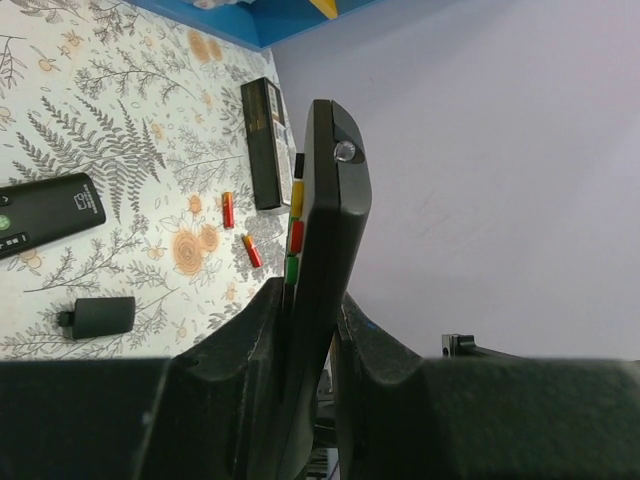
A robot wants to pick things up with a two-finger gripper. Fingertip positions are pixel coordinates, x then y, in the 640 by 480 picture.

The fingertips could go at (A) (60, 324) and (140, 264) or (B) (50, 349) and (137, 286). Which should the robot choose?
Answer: B

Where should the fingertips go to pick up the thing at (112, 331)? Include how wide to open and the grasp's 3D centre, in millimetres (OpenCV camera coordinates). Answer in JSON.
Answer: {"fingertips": [[96, 284], [100, 352]], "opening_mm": 49, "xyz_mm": [-152, 53, 277]}

